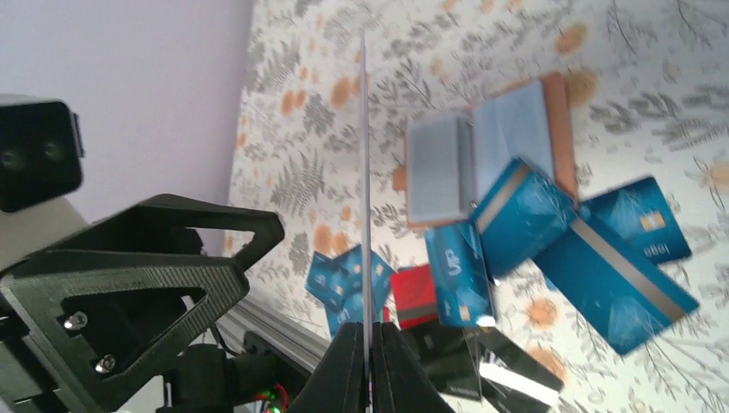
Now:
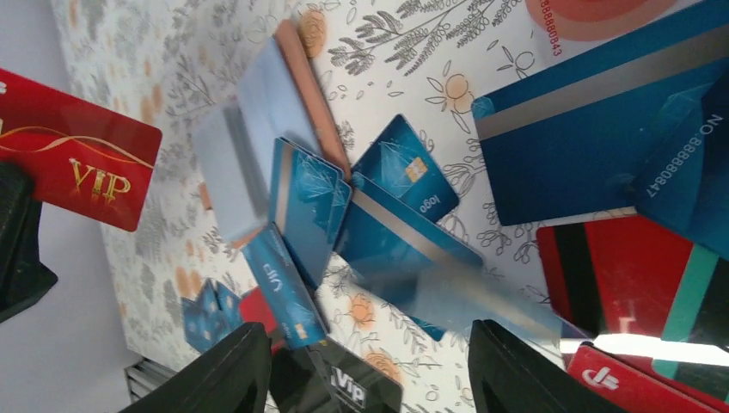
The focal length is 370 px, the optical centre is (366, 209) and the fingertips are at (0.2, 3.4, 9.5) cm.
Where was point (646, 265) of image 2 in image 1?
out of view
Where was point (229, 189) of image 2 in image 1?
[437, 182]
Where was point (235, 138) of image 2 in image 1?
[460, 144]
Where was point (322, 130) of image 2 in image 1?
[561, 164]
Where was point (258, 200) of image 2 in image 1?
[464, 199]
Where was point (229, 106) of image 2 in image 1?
[460, 117]
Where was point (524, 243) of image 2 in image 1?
out of view
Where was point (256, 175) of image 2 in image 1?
[472, 179]
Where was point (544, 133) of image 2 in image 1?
out of view
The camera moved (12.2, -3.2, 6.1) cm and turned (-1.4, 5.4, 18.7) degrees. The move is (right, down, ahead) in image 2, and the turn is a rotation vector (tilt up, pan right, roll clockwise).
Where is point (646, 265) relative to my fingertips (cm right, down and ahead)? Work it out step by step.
In image 1: out of view, so can't triangulate
Estimated depth ~ 12.1 cm
Right of the camera = (x - centre x) * depth / focal length = (646 - 366) * 12.1 / 370 = 9.2 cm
Down from the camera = (y - centre y) * depth / focal length = (265 - 209) * 12.1 / 370 = 1.8 cm
From the fingertips = (right, down, depth) - fingertips = (9.2, 1.8, 12.1) - (0.2, 3.4, 9.5) = (9.0, -1.6, 2.6) cm
Between the fingers? no
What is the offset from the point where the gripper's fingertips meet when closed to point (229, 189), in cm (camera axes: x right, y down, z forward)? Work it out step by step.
In image 1: (437, 182)
Lens distortion: small
Without the rotation = (437, 182) rotated by (1.4, -5.4, -18.7) degrees = (388, 158)
Shift in x = 388 - 229 = 159 px
Pixels from centre = 388 - 366 = 22 px
Depth = (focal length * move right - pixels from centre * move ahead) / shift = (370 * 12.2 - 22 * 6.1) / 159 = (4514 - 134.2) / 159 = 4379.8 / 159 = 27.5 cm
Right of the camera = (x - centre x) * depth / focal length = (229 - 366) * 27.5 / 370 = -10.2 cm
Down from the camera = (y - centre y) * depth / focal length = (189 - 209) * 27.5 / 370 = -1.5 cm
From the fingertips = (right, down, depth) - fingertips = (-10.2, -1.5, 27.5) - (0.2, 3.4, 9.5) = (-10.4, -4.9, 18.0) cm
Between the fingers? no
